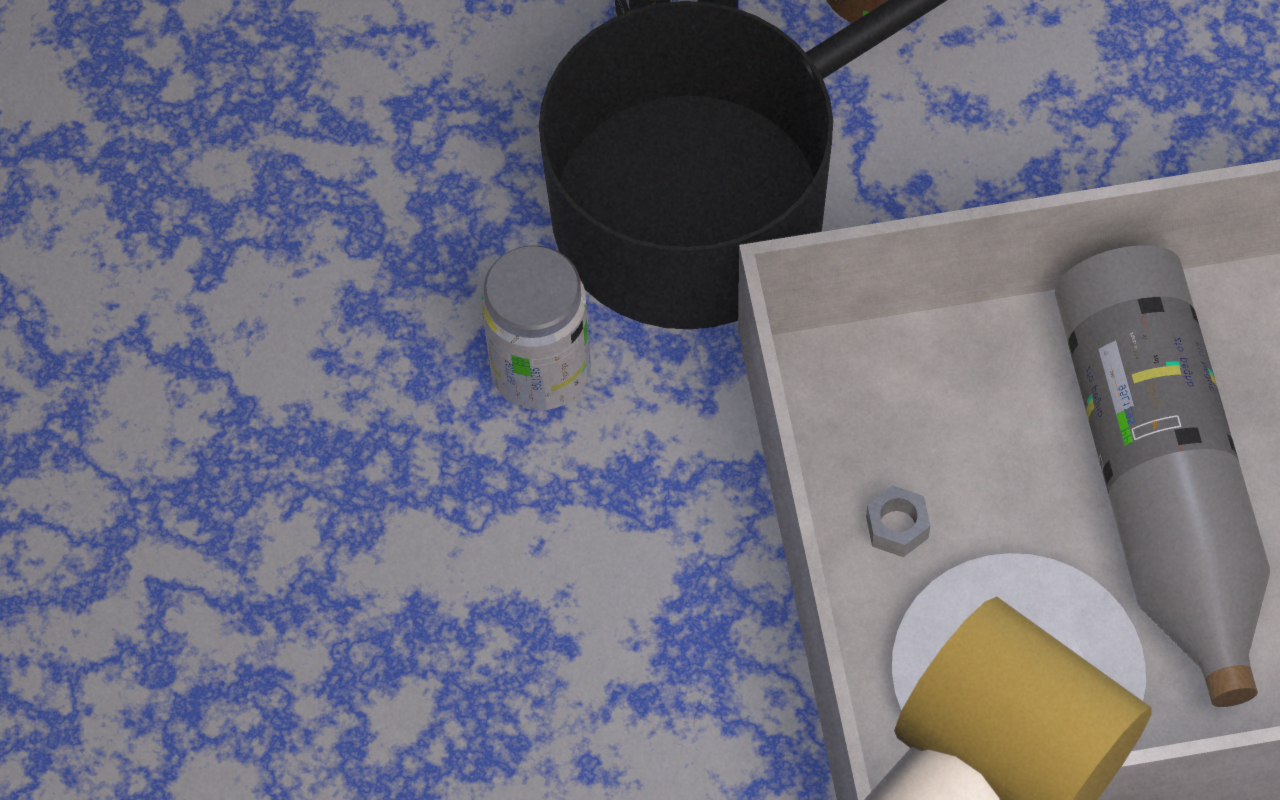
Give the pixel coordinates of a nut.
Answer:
[902,504]

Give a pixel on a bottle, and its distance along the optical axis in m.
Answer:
(1168, 458), 1.957 m

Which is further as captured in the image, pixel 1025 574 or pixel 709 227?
pixel 709 227

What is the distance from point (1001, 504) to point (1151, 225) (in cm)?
21.6

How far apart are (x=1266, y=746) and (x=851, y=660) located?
0.29 m

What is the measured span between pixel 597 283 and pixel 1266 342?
0.47 metres

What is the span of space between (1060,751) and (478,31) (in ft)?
3.64

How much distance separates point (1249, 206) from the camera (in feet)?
6.75

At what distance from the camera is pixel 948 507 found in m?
2.04

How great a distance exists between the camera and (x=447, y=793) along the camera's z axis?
1.96 metres

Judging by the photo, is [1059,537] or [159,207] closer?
[1059,537]

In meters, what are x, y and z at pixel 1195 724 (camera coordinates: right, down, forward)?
(0.361, 0.211, 1.965)

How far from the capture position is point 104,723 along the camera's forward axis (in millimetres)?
1986

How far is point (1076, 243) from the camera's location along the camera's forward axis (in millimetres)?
2061

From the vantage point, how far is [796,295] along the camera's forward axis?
2059 mm

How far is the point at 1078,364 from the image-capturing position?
2.03m

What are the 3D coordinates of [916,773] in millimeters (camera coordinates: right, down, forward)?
(116, 157, 1274)

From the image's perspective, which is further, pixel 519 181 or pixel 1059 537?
pixel 519 181

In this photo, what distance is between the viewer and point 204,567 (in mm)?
2035
